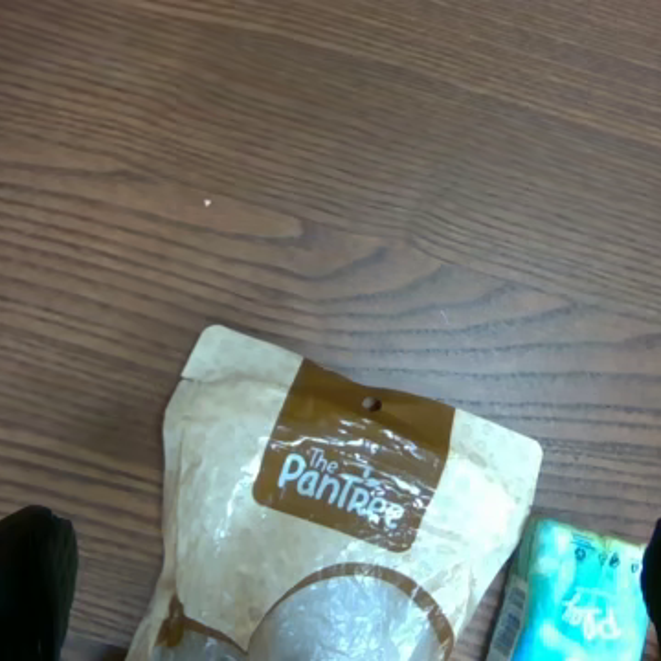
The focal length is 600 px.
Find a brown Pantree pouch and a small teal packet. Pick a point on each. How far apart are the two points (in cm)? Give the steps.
Brown Pantree pouch: at (349, 489), depth ≈ 23.0 cm
Small teal packet: at (575, 617), depth ≈ 23.0 cm
Gap in the image plane ≈ 10.1 cm
Depth gap = 23.0 - 23.0 = 0.0 cm
Straight-line distance = sqrt(gap in the image plane^2 + depth gap^2) = sqrt(10.1^2 + 0.0^2) = 10.1 cm
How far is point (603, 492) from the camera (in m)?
0.27
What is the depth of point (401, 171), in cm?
28.2
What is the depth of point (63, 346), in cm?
25.3
